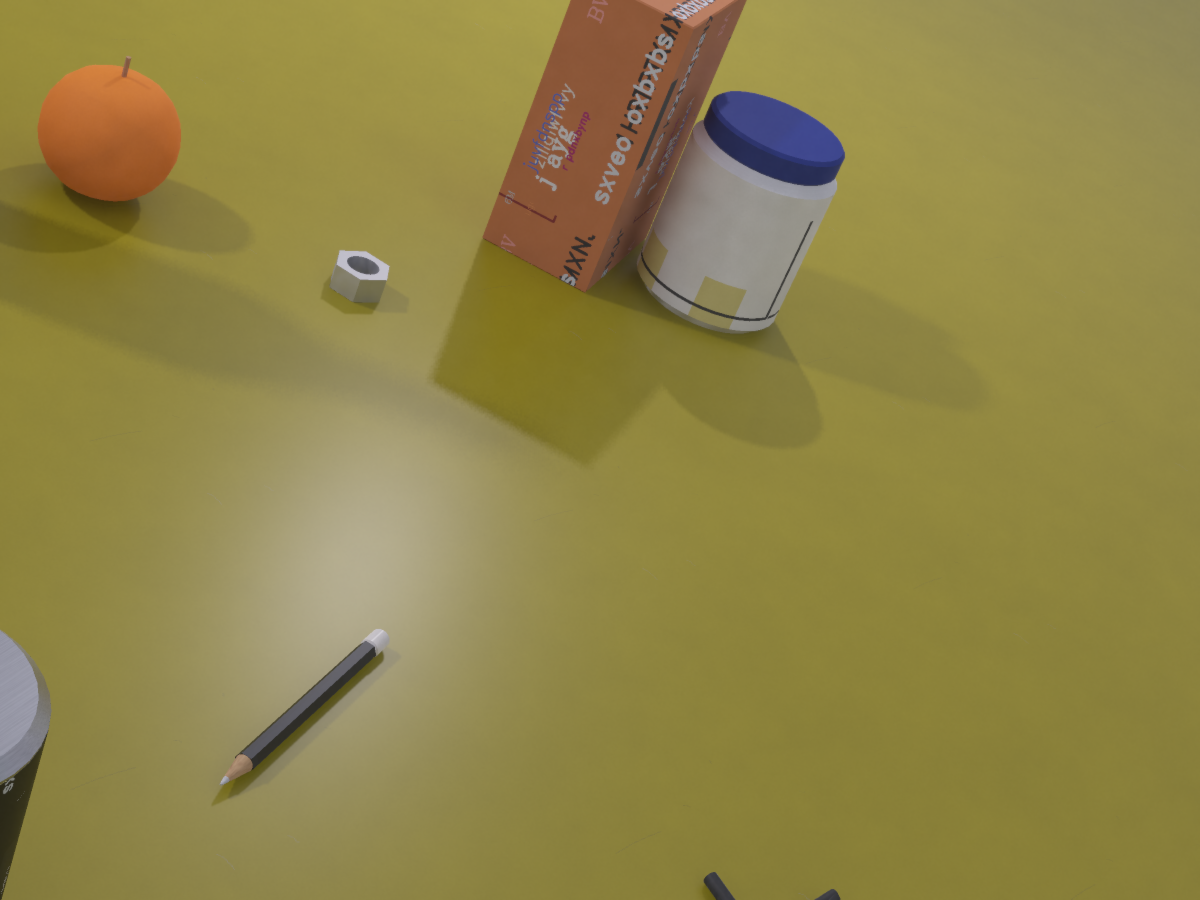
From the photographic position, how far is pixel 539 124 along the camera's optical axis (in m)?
0.999

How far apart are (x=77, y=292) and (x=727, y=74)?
66.0 centimetres

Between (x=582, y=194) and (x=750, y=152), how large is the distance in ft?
0.299

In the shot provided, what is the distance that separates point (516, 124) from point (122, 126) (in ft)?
1.122

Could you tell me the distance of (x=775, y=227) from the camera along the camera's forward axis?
1.009 m

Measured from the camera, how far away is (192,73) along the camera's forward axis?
1.076m

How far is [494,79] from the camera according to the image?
1.226m

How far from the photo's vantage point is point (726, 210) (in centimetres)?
100.6

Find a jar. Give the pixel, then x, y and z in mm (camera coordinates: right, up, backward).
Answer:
[740, 212], at (74, 125, -1004)

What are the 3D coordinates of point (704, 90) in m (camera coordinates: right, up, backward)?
(0.058, 0.199, -1.051)

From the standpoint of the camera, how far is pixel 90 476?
2.468ft

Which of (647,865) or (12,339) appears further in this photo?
(12,339)

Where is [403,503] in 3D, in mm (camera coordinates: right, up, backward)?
(-84, -23, -813)

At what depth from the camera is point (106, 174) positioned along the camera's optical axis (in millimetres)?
896

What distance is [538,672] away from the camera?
2.469 ft

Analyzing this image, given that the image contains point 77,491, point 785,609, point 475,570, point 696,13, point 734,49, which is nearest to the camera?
point 77,491

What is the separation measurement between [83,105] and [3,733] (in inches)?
18.86

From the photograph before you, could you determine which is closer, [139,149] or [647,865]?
[647,865]
